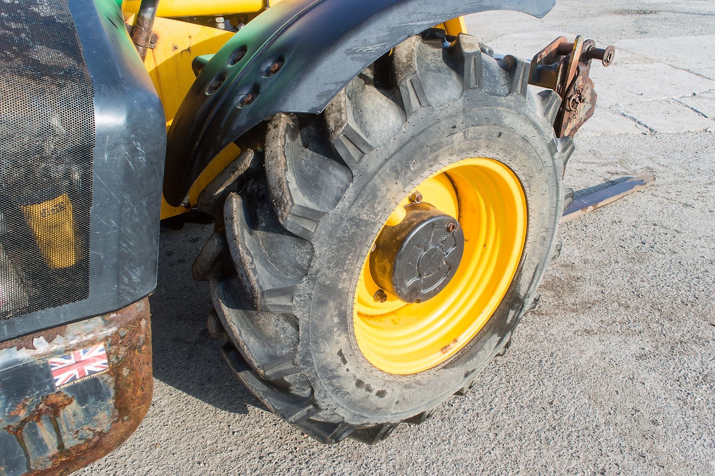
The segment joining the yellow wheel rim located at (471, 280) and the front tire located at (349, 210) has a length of 68cm.
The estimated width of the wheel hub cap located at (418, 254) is 21cm.
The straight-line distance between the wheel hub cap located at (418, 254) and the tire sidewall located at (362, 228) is 28cm.
